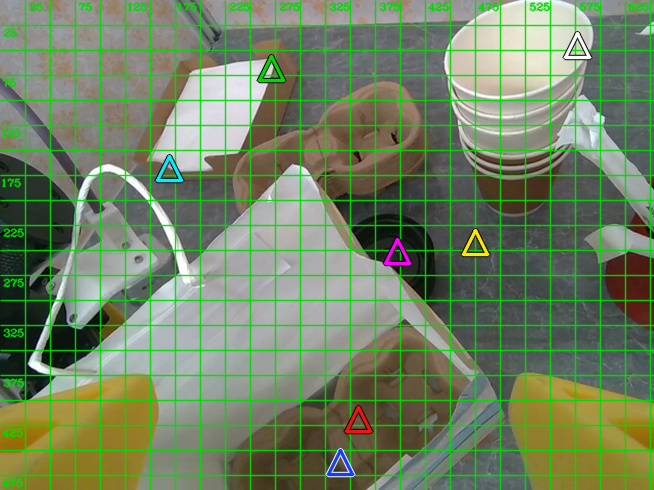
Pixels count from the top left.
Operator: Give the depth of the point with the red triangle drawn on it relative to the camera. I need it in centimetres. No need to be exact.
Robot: About 33 cm from the camera.
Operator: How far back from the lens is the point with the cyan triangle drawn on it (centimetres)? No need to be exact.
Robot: Approximately 59 cm.
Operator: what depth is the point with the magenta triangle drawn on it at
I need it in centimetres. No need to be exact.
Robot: 39 cm, roughly.
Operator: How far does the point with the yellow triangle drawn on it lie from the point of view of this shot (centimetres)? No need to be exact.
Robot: 40 cm.
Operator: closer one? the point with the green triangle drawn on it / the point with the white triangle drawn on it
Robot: The point with the white triangle drawn on it is nearer.
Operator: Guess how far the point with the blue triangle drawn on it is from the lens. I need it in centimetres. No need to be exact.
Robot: Estimated at 32 cm.
